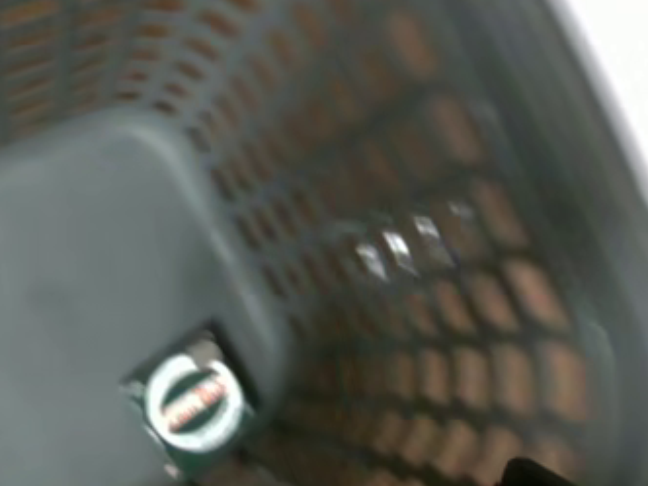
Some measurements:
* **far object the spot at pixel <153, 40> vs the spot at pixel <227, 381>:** the spot at pixel <227, 381>
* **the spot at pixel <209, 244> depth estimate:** 406 millimetres
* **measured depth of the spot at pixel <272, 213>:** 371 millimetres
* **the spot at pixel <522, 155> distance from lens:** 241 millimetres
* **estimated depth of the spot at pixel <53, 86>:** 308 millimetres
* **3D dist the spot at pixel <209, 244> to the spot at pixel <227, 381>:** 89 millimetres
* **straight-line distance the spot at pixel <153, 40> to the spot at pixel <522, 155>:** 189 millimetres
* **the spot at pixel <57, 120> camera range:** 351 millimetres
